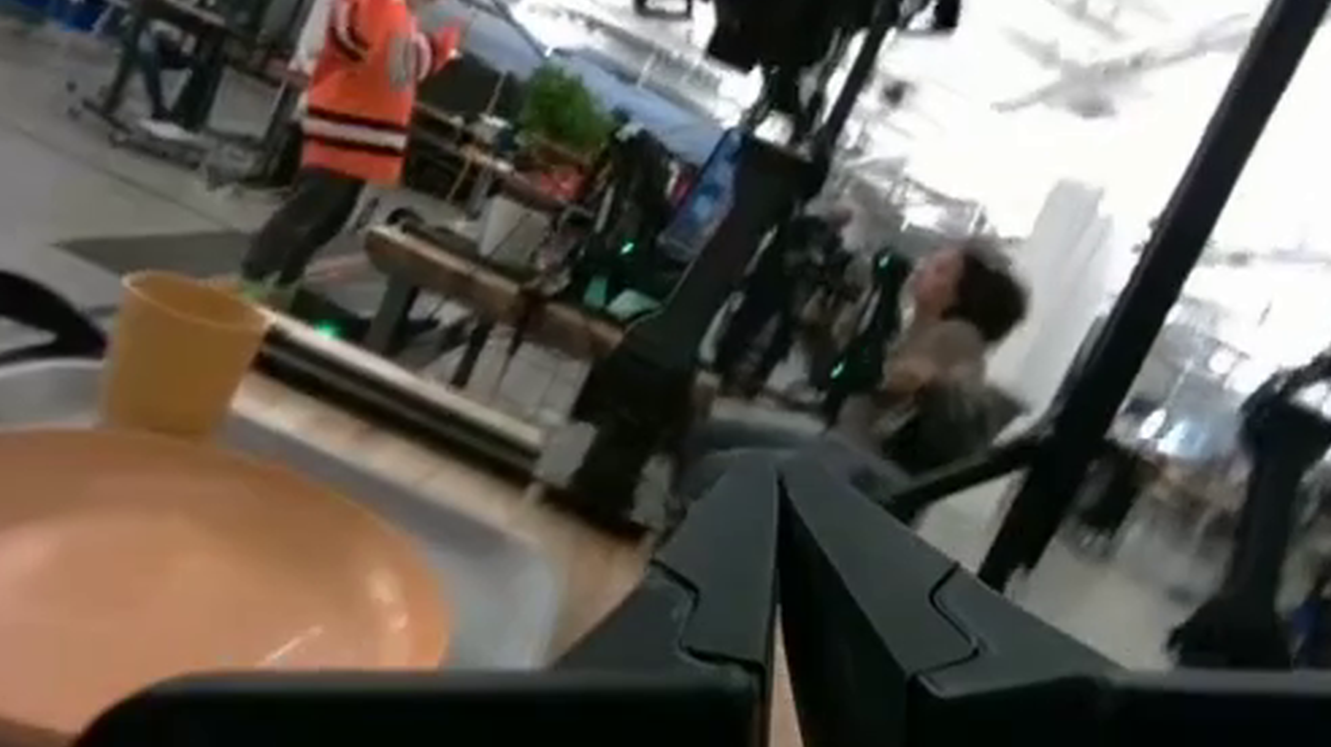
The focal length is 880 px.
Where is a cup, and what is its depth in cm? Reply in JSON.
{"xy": [188, 331], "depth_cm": 48.1}
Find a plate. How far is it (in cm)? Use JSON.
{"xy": [87, 561], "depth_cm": 41.1}
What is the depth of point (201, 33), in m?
5.554
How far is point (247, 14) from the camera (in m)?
5.583
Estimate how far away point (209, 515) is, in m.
0.478
